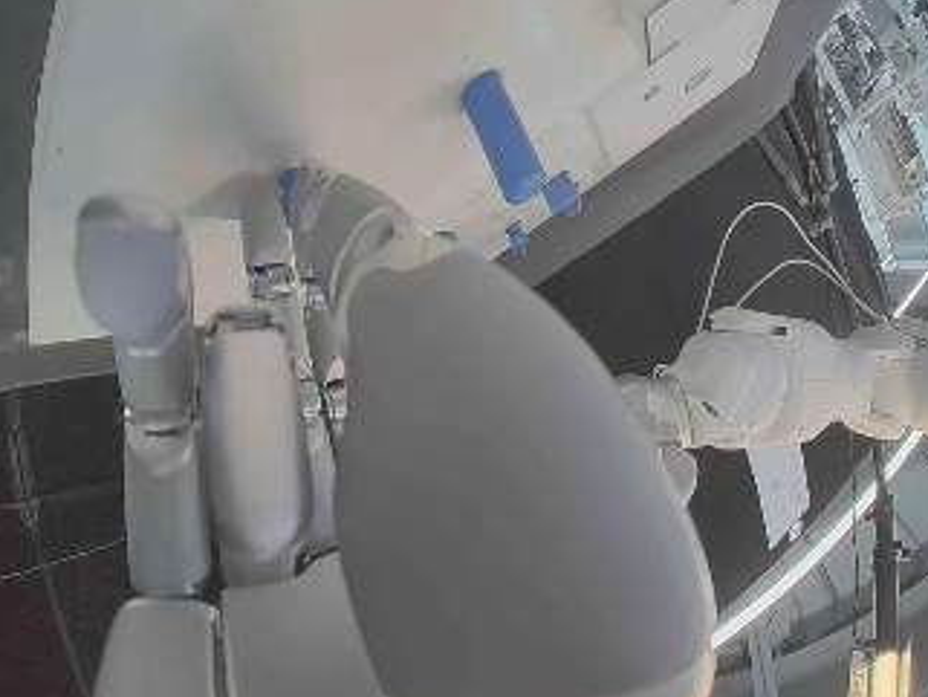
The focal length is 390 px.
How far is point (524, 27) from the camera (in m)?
0.133
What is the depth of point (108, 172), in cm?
9.1
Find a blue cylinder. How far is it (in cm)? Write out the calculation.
Location: (521, 177)
Edges: (477, 78), (530, 197)
Size in pixels = √((530 - 477)² + (197 - 78)²) = 130 px
Real size ≈ 4.2 cm
Distance = focal length × real size / size in pixels = 390 × 4.2 / 130 = 12.6 cm
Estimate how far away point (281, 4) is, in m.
0.085
